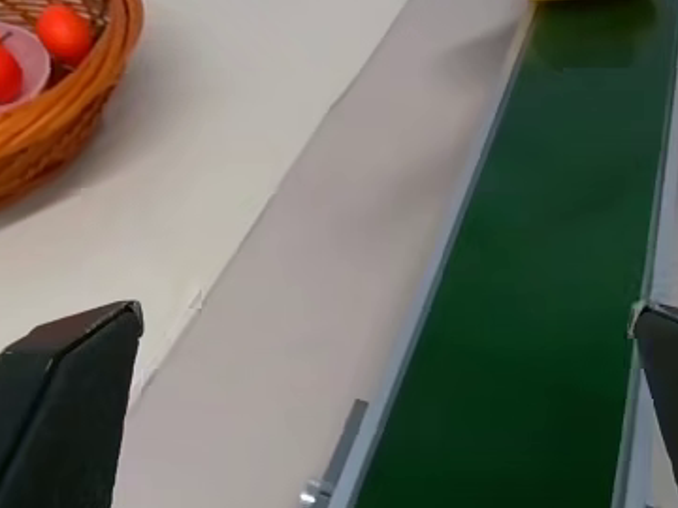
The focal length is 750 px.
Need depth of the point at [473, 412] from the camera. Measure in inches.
approx. 10 inches
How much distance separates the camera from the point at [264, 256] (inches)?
approx. 16 inches
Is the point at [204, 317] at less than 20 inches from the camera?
yep
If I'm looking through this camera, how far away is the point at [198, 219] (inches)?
approx. 16 inches
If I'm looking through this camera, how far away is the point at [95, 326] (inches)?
approx. 3 inches
